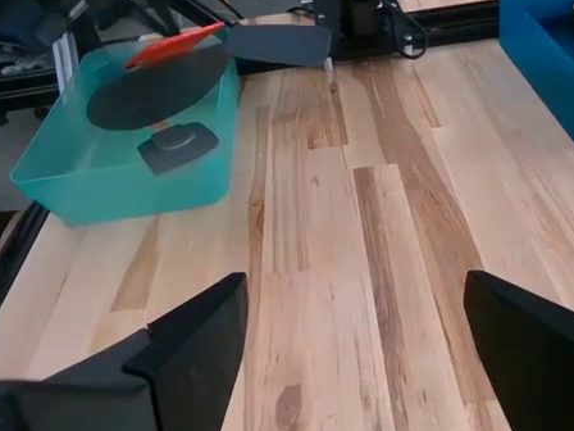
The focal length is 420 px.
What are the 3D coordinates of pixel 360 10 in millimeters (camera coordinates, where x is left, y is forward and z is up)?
(-95, 522, 262)

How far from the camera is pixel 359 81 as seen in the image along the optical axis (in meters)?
0.516

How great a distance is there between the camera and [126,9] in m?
0.389

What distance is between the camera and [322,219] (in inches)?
14.74

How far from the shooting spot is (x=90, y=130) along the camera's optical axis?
1.710ft

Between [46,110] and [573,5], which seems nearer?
[573,5]

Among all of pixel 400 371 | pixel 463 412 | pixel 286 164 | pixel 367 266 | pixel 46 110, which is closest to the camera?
pixel 463 412

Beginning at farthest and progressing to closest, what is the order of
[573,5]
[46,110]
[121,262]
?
[46,110] > [573,5] > [121,262]

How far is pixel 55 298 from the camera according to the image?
372 mm

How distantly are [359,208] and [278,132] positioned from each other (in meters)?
0.153

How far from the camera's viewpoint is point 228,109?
0.464 metres

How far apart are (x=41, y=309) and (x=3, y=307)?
0.039 m

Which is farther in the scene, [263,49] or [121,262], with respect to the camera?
[263,49]

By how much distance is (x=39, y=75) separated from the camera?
0.642 meters

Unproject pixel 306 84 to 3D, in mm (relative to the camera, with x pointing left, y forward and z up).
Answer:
(-27, 536, 170)

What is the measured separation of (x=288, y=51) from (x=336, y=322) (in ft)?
1.001

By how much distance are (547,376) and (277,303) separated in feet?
0.863

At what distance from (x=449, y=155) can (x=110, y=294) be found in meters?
0.335

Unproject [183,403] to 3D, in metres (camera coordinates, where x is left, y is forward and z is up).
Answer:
(0.017, 0.070, -0.031)

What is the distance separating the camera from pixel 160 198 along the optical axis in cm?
40.0

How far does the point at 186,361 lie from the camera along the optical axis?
7.0cm

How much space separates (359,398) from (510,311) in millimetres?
209

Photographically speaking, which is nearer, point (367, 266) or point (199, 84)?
point (367, 266)
